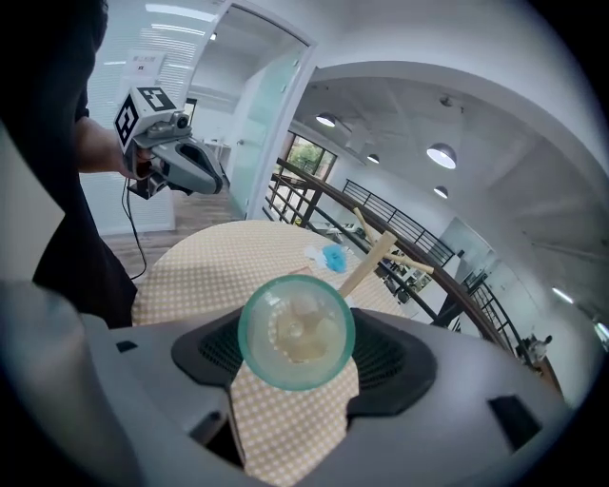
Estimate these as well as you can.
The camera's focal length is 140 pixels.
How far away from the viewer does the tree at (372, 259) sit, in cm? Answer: From the lens, the tree at (372, 259) is about 20.6 cm away.
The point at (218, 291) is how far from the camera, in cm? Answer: The estimated depth of the point at (218, 291) from the camera is 36.3 cm.
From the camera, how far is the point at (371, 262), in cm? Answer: From the viewpoint of this photo, the point at (371, 262) is 20.7 cm away.
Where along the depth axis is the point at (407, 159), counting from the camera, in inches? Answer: The camera sees the point at (407, 159) at a depth of 177.9 in.
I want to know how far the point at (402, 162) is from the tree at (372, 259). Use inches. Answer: The point at (402, 162) and the tree at (372, 259) are 268.8 in apart.
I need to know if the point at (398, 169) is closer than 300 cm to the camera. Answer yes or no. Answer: no
